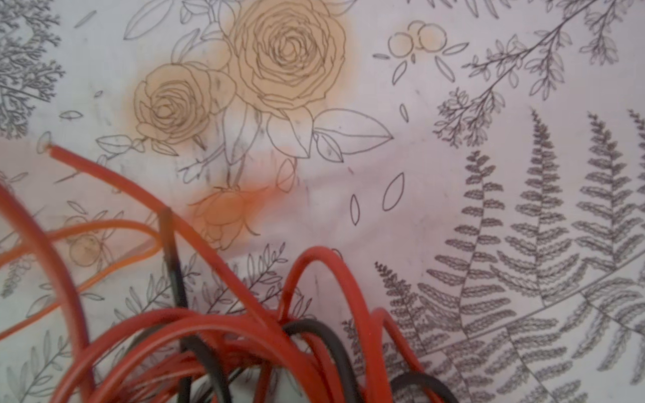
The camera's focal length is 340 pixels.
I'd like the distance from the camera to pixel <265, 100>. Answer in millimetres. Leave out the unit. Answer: 115
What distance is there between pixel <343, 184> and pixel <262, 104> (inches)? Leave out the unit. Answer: 1.4
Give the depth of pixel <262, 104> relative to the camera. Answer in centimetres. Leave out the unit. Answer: 11.5
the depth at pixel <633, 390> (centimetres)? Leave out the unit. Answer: 8.6
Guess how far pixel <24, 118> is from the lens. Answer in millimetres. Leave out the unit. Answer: 126
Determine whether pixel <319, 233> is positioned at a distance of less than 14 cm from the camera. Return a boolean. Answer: true
